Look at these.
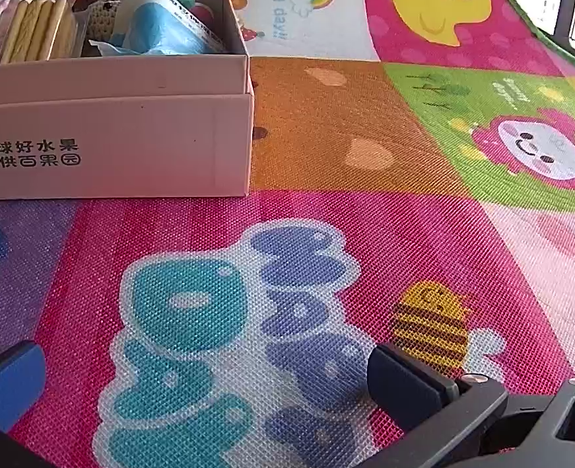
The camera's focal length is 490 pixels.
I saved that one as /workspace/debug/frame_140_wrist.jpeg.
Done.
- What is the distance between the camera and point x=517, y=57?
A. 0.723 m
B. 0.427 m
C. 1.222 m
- B
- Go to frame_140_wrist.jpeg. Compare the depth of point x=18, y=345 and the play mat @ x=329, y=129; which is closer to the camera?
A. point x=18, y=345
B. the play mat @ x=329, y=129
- A
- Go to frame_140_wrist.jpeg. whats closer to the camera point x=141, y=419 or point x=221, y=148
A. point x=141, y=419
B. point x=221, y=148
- A
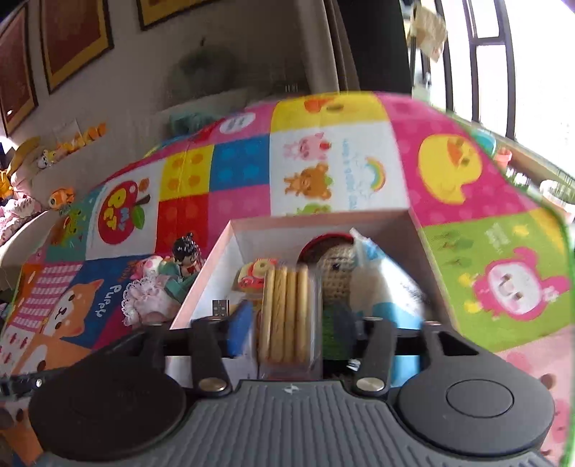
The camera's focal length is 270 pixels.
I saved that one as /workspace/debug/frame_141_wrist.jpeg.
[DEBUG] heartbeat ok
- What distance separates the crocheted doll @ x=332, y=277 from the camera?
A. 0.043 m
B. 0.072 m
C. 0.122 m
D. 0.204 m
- D
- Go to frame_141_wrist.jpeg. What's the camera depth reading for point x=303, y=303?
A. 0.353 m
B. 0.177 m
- B
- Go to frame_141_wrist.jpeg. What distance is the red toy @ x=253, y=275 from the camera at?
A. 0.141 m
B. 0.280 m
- B
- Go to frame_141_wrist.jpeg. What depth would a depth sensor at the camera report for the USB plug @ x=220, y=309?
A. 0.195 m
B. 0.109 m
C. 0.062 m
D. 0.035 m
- A
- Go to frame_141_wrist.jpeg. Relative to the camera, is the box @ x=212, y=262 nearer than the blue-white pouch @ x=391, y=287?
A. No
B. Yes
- A
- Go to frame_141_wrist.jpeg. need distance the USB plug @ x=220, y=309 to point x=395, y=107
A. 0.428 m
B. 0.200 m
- A
